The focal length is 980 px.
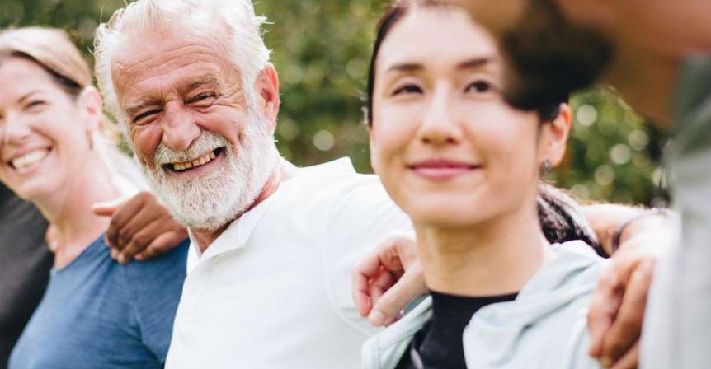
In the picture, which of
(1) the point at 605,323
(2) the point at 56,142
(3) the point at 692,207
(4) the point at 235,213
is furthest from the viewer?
(2) the point at 56,142

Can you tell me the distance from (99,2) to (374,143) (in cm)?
746

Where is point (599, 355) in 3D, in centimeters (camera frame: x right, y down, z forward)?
(34, 24, 137)

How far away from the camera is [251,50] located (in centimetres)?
253

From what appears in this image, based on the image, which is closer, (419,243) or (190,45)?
(419,243)

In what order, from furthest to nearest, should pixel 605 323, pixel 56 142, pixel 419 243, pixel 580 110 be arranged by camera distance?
pixel 580 110 → pixel 56 142 → pixel 419 243 → pixel 605 323

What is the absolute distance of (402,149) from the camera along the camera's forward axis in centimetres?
163

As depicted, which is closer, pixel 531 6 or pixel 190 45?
pixel 531 6

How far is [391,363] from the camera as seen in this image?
5.80ft

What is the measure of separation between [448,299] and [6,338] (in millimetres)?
2255

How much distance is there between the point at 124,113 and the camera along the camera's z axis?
2.53 metres

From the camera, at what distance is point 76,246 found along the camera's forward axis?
3067 mm

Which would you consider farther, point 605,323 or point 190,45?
point 190,45

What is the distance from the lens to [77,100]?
3292 millimetres

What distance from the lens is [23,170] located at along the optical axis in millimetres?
3152

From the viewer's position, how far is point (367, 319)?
6.82 feet

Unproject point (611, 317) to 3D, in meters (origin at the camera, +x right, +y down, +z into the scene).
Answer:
(0.36, 0.19, 1.38)

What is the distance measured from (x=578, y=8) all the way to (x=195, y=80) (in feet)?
4.95

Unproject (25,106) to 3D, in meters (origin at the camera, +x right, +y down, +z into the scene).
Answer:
(-1.09, -0.26, 3.18)

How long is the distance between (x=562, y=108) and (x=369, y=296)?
0.55 meters

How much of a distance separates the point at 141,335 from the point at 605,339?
1552 millimetres

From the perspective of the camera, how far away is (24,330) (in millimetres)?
3333

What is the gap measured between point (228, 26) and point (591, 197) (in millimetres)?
5385
